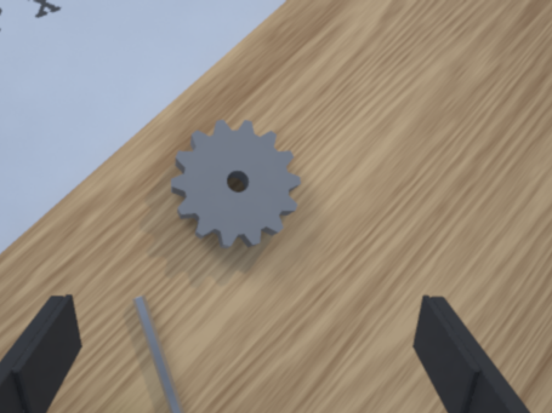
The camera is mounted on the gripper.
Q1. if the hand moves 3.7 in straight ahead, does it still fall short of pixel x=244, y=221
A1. No

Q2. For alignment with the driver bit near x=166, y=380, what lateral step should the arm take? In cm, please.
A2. Left: 2.6 cm

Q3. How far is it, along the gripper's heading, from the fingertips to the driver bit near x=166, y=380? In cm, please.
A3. About 1.6 cm

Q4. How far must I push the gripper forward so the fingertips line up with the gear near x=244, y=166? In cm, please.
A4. About 5.1 cm

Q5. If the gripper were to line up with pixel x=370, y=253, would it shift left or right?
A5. Right

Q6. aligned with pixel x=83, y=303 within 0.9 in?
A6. No

